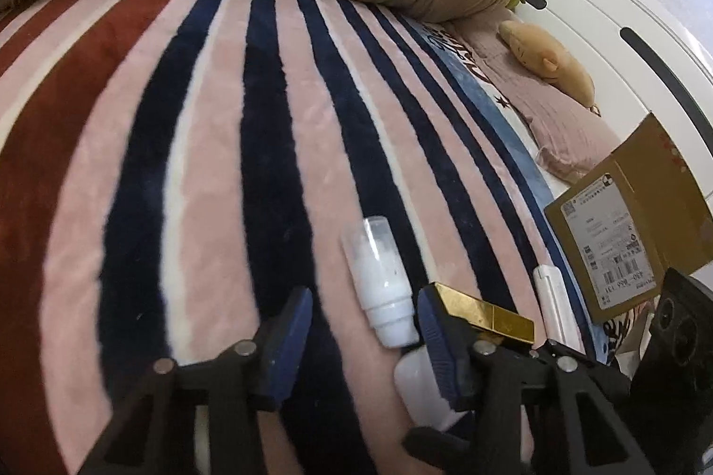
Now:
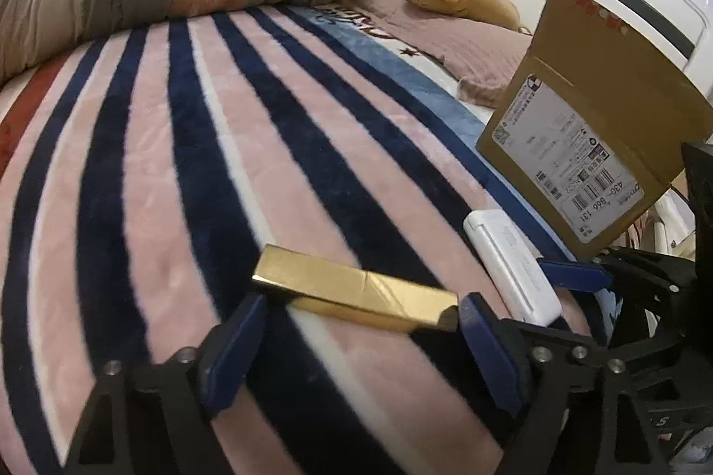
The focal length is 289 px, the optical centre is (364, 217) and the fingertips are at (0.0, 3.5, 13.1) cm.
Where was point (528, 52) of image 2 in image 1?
[610, 155]
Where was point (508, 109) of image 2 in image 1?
[581, 191]
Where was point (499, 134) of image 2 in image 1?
[567, 207]
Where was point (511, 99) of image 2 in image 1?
[586, 185]
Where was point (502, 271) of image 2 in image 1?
[552, 313]
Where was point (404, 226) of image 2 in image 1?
[502, 262]
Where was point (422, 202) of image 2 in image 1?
[512, 247]
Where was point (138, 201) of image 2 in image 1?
[315, 177]
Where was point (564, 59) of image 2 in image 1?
[635, 172]
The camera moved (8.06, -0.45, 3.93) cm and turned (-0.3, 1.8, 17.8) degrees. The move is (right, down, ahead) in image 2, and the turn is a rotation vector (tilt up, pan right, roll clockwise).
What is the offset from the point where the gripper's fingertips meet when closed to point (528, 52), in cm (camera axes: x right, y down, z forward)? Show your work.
In image 1: (610, 155)
Lens distortion: too large to triangulate
Depth ≈ 16.8 cm
Right of the camera ≈ 12.5 cm
Down from the camera ≈ -12.6 cm
Offset = (right, down, depth) - fingertips = (12.5, -12.6, 16.8) - (0.0, 3.5, 13.1) = (12.5, -16.1, 3.7) cm
Between the fingers? no
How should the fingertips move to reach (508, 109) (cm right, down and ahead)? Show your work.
In image 1: (581, 191)
Lens distortion: too large to triangulate
Depth ≈ 20.7 cm
Right of the camera ≈ 12.0 cm
Down from the camera ≈ -9.0 cm
Offset = (right, down, depth) - fingertips = (12.0, -9.0, 20.7) - (0.0, 3.5, 13.1) = (12.0, -12.5, 7.6) cm
Between the fingers? no
